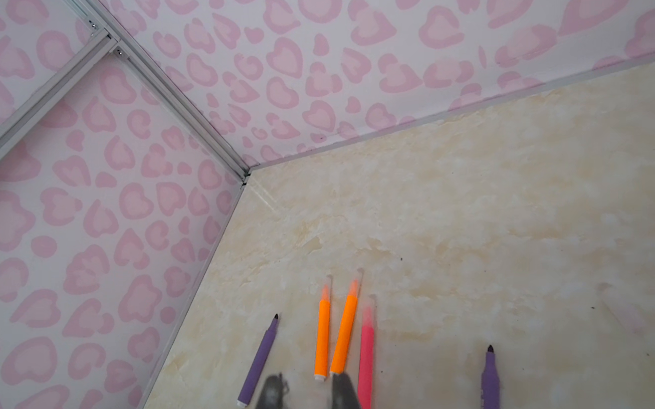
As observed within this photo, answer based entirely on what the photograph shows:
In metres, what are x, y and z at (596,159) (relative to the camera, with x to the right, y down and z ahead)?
(0.309, -0.049, 0.411)

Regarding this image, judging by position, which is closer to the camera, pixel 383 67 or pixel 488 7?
pixel 488 7

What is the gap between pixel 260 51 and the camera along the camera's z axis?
2.032ft

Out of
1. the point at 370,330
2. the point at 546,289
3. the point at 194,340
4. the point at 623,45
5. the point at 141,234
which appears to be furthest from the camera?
the point at 141,234

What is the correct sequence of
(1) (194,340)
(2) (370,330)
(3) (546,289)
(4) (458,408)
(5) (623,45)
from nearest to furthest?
(4) (458,408) → (3) (546,289) → (2) (370,330) → (5) (623,45) → (1) (194,340)

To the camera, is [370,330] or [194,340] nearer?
[370,330]

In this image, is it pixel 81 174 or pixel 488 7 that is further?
pixel 81 174

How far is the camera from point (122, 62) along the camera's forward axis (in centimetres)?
66.9

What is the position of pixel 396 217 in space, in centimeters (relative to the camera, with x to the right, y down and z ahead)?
(10.1, 1.9, 51.0)

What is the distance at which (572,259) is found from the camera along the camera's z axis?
36.3cm

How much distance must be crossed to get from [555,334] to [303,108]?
0.54 meters

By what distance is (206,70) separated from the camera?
2.239 feet

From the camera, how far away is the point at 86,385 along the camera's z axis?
1.838ft

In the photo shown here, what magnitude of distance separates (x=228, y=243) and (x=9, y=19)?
20.43 inches

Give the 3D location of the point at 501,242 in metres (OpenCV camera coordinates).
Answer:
(0.202, 0.042, 0.410)

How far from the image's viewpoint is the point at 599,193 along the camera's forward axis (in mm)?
388

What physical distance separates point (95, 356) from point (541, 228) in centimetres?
72.5

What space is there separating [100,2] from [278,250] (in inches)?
22.18

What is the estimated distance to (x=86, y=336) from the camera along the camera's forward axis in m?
0.57

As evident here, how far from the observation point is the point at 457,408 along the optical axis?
1.103ft

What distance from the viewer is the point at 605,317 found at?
0.32 metres

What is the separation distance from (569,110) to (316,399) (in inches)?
20.78

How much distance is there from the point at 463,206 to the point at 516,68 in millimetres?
235
